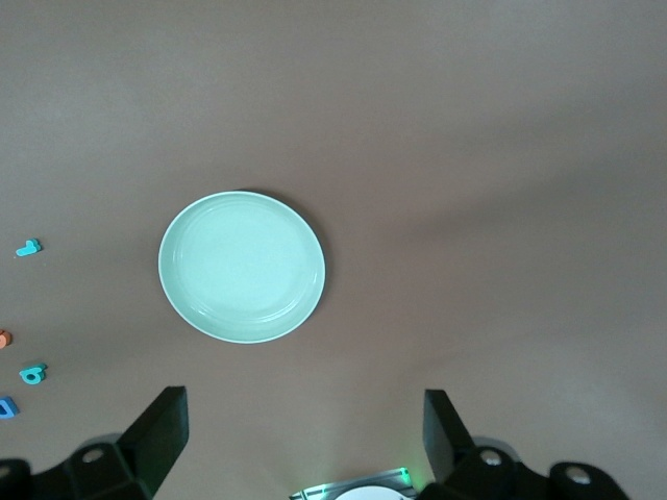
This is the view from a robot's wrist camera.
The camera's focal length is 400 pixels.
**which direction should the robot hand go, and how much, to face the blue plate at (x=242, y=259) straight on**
0.101 meters left; 0.011 meters up

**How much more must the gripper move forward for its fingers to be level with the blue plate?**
0.338 meters

